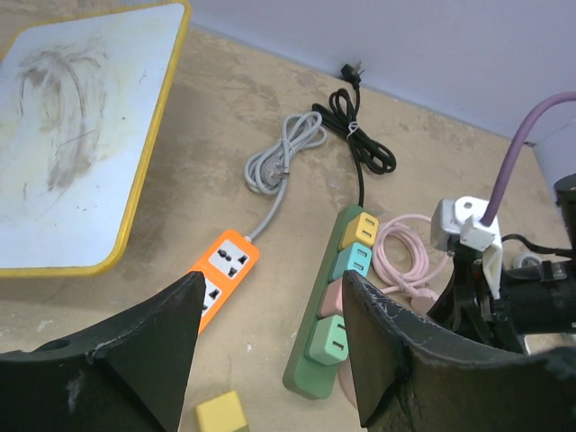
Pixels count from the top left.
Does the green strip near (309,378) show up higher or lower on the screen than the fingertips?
lower
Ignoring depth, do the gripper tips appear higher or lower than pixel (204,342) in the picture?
higher
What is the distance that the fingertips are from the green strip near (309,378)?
0.250 meters
